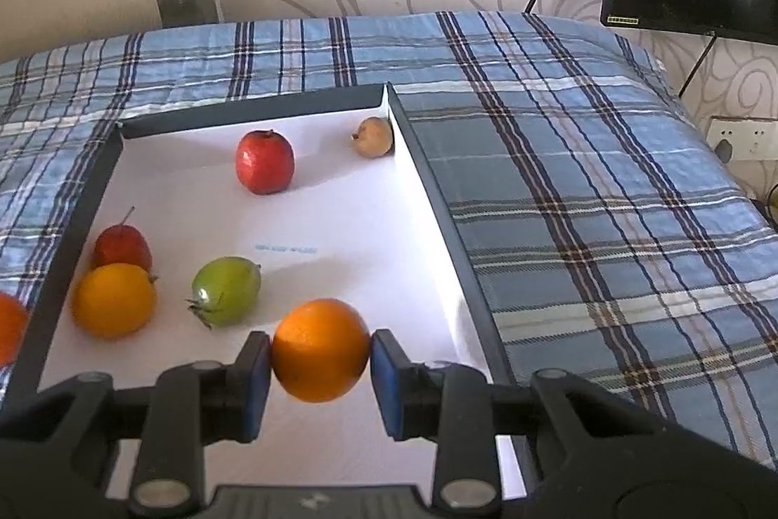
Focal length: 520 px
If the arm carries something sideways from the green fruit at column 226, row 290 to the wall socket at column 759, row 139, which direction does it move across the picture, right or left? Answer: Right.
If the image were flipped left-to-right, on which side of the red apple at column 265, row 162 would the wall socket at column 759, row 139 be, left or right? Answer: Left.
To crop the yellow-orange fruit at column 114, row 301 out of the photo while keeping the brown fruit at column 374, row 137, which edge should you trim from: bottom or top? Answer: Bottom.
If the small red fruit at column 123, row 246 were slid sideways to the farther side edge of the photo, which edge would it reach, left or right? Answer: Right.
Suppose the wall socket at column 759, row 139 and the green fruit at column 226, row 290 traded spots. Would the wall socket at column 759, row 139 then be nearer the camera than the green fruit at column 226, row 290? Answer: Yes.
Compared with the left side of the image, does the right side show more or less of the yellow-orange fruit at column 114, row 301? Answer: Less.
